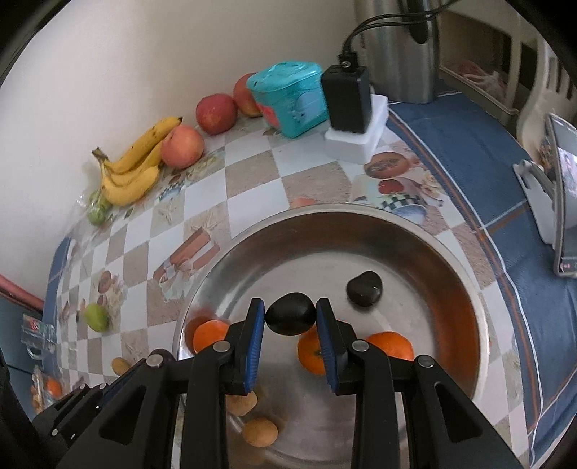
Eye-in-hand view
Prompt: Quick one: depth of pixel (282, 410) in centimeters? Number only.
Response: 13.9

Prompt: Distance of pixel (465, 312) from the lens in centimeters? Number only.
Response: 10.7

Prompt: How far off is pixel (185, 268) from whoever took this picture in centimeters? Number only.
Response: 22.4

Prompt: Find the depth of pixel (139, 311). Use centimeters. Number only.
Response: 22.3

Prompt: Check whether pixel (244, 301) lies at a greater depth than pixel (415, 119). (Y/N)
Response: N.

Prompt: how far pixel (244, 301) from pixel (415, 119)
Use centimeters. Number only.
Response: 30.1

